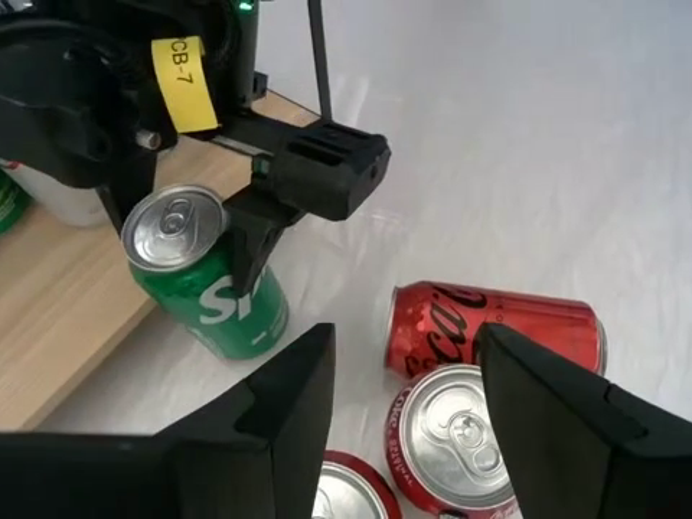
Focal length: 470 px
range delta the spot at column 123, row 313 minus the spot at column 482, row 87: -14.4 centimeters
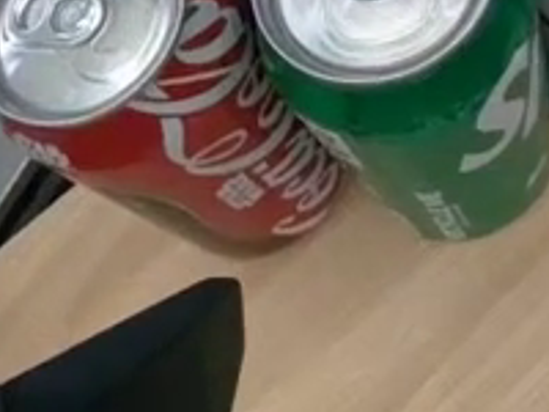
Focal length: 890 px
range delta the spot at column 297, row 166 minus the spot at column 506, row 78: 7.0 centimeters
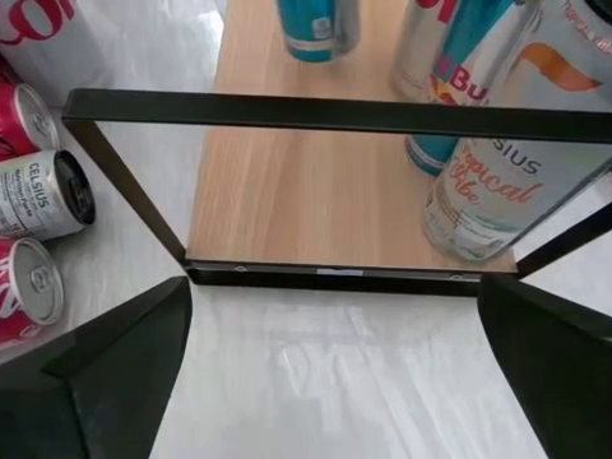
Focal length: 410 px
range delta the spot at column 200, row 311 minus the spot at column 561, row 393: 19.8 centimeters
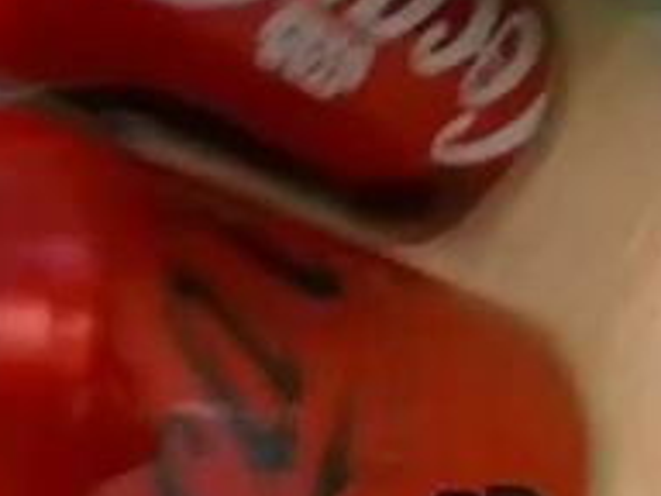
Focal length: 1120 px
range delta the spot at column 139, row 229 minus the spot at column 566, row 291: -6.9 centimeters
